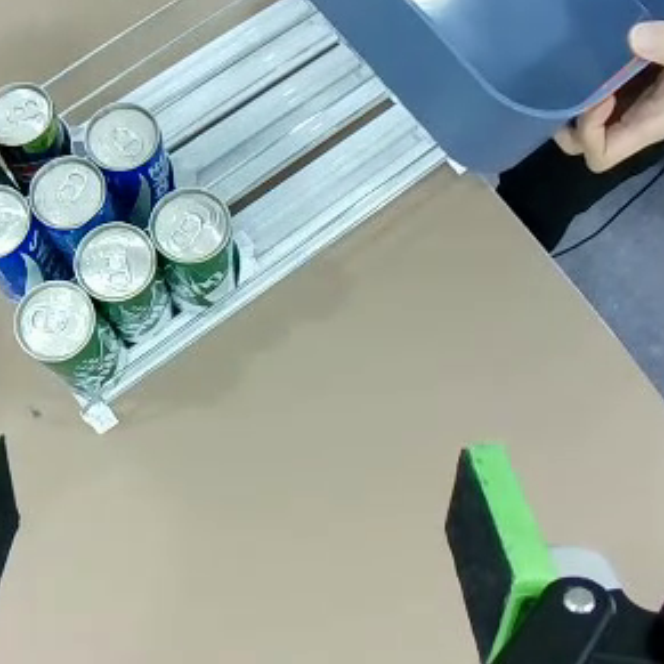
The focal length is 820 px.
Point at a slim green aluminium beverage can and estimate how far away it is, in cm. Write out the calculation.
Position in the image: (190, 229)
Edges: (166, 257), (230, 234)
Apparent size = sqrt((230 - 166)^2 + (257 - 234)^2) = 68 px
True size ≈ 4.3 cm
Depth = focal length * true size / apparent size = 820 * 4.3 / 68 = 51.9 cm
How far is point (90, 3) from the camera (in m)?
0.750
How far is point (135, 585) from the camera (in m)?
0.573
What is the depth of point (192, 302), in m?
0.596
